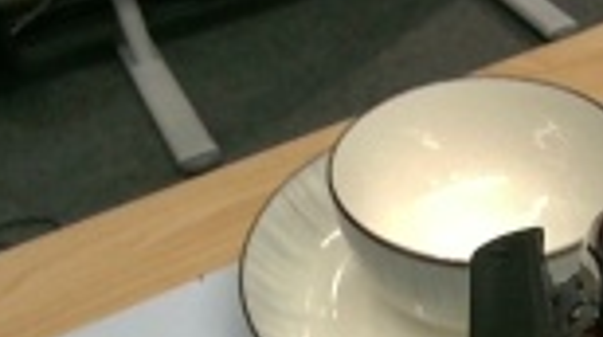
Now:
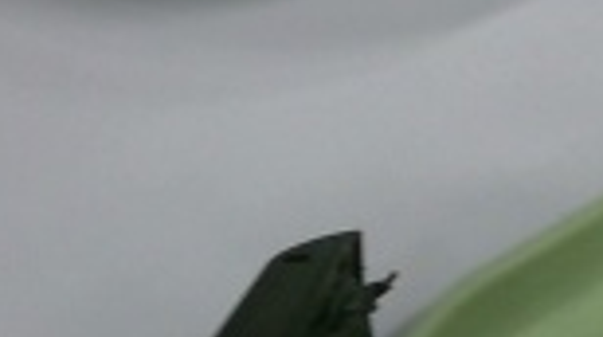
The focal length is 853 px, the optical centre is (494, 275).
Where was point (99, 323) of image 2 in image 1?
out of view
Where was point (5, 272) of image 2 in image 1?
out of view
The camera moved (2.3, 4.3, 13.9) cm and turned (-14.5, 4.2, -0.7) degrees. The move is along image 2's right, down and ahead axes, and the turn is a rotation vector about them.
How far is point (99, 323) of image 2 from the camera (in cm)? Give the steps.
Match in image 1: out of view, so can't triangulate
Estimated depth ≈ 13.6 cm
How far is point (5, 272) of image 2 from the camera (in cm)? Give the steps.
Match in image 1: out of view, so can't triangulate
Estimated depth ≈ 14.0 cm
